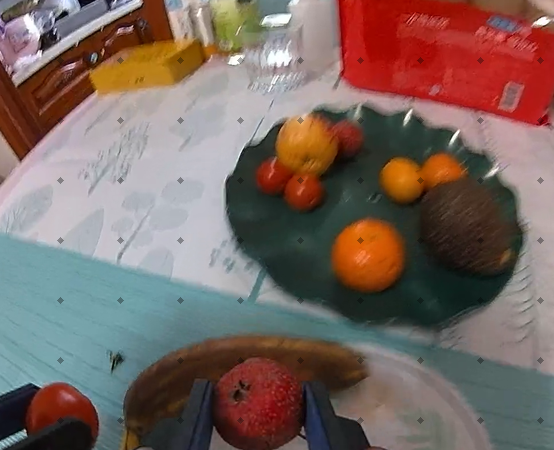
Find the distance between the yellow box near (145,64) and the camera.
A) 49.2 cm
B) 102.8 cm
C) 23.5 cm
A)
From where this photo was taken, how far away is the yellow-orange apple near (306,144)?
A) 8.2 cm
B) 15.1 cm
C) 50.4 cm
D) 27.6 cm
D)
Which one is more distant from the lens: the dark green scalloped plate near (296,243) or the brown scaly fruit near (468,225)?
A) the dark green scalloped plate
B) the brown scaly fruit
A)
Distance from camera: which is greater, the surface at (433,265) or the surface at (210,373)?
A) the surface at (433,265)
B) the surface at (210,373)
A)
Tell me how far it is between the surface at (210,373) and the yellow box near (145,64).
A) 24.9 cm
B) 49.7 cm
B)
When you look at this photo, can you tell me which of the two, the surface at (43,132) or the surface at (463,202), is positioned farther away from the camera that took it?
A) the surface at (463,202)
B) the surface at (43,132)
B)
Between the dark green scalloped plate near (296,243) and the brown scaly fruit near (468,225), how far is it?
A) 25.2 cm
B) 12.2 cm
B)
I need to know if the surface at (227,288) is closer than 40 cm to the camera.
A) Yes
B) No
A)
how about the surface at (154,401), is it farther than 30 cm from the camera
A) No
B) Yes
A)
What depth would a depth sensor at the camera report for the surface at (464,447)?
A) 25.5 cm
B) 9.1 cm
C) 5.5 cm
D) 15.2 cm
D)
